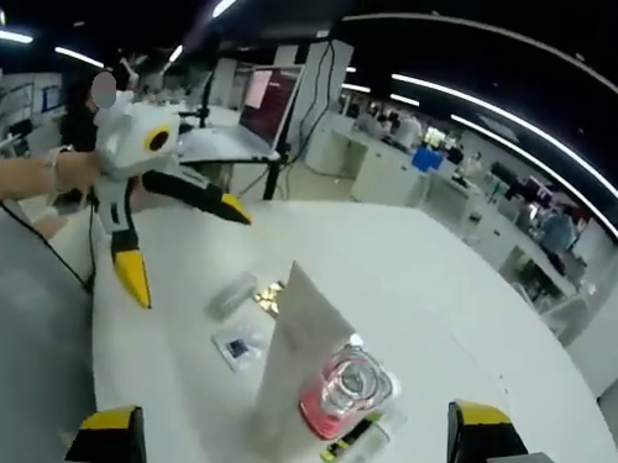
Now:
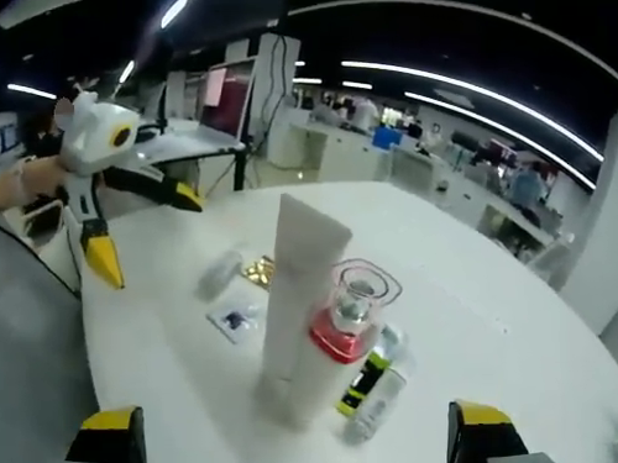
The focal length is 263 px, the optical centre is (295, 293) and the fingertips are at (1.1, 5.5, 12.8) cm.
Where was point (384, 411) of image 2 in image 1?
out of view
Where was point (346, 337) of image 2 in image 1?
[329, 421]
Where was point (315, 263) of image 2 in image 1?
[313, 344]
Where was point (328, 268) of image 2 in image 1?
[324, 355]
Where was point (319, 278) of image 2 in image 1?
[315, 358]
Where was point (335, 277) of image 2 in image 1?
[329, 365]
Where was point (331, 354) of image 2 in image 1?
[314, 431]
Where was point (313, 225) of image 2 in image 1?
[315, 306]
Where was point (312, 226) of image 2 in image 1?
[314, 307]
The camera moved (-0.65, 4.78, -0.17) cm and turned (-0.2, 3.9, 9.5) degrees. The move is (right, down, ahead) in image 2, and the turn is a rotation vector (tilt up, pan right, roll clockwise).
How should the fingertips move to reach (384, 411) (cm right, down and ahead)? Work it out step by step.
In image 1: out of view, so can't triangulate
Depth by eye ≈ 22.5 cm
Right of the camera ≈ 8.6 cm
Down from the camera ≈ 11.3 cm
From the fingertips = (right, down, depth) - fingertips = (8.6, 11.3, 22.5) - (1.1, 5.5, 12.8) = (7.5, 5.8, 9.7) cm
Between the fingers? no
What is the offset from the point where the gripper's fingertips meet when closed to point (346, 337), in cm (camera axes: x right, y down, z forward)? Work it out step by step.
In image 1: (329, 421)
Lens distortion: too large to triangulate
Depth by eye ≈ 15.0 cm
Right of the camera = (x - centre x) * depth / focal length = (346 - 295) * 15.0 / 263 = 2.9 cm
Down from the camera = (y - centre y) * depth / focal length = (337 - 293) * 15.0 / 263 = 2.5 cm
From the fingertips = (right, down, depth) - fingertips = (2.9, 2.5, 15.0) - (1.1, 5.5, 12.8) = (1.8, -3.0, 2.2) cm
Between the fingers? no
